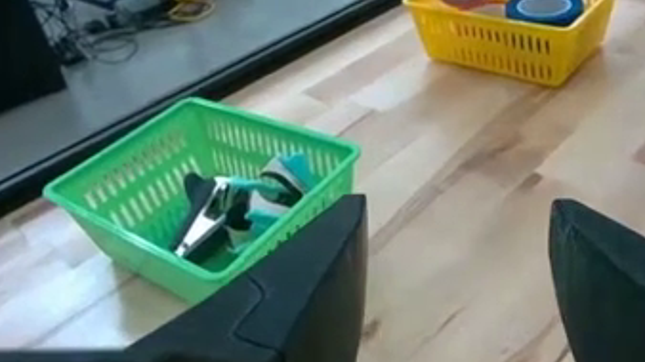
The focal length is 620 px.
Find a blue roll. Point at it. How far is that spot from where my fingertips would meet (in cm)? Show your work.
Where the fingertips would meet: pixel (460, 227), depth: about 11.0 cm
Blue roll: pixel (544, 8), depth: about 59.1 cm
Ahead = object depth - fingertip depth = 59.1 - 11.0 = 48.1 cm
Right of the fingertips: about 12.5 cm
Down from the fingertips: about -12.5 cm
Distance = sqrt(ahead^2 + right^2 + down^2) = sqrt(48.1^2 + 12.5^2 + (-12.5)^2) = 51.2 cm
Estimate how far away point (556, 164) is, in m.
0.492
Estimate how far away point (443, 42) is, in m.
0.629
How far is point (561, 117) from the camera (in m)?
0.553
